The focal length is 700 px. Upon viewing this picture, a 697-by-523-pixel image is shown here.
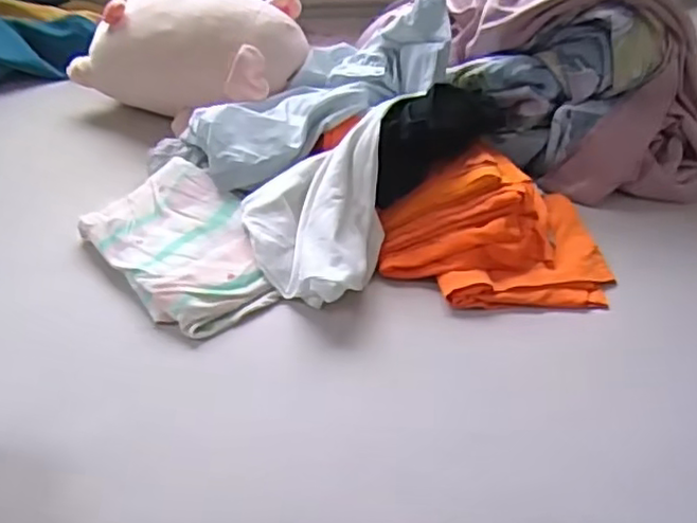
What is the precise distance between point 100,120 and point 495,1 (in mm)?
681

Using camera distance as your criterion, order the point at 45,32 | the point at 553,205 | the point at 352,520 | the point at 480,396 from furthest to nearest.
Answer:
the point at 45,32 > the point at 553,205 > the point at 480,396 > the point at 352,520

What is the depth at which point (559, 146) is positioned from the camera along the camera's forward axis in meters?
1.037

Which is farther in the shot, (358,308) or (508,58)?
(508,58)

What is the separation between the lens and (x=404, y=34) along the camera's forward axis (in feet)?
3.425

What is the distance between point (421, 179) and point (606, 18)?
35.6 centimetres

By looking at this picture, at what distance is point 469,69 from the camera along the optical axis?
104.0 cm

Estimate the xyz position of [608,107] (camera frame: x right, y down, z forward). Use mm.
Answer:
(387, -229, 1035)

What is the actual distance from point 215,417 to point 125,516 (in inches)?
4.96

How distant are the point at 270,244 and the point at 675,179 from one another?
60.7cm

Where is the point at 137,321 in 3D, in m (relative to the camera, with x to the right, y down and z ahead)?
(-0.241, 0.068, 0.793)

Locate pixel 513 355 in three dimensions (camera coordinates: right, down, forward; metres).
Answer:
(0.194, 0.110, 0.818)

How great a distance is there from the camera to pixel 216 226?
2.925 feet

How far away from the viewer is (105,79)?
112.5cm

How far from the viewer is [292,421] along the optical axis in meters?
0.721

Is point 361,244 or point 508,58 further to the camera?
point 508,58

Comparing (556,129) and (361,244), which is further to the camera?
(556,129)

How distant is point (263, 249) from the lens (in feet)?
2.814

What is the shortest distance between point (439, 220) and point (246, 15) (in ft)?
1.483

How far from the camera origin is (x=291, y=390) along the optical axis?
74.4cm

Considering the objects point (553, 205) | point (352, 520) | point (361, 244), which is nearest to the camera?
point (352, 520)

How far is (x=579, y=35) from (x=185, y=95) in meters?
0.604

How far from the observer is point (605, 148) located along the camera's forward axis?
1024 mm
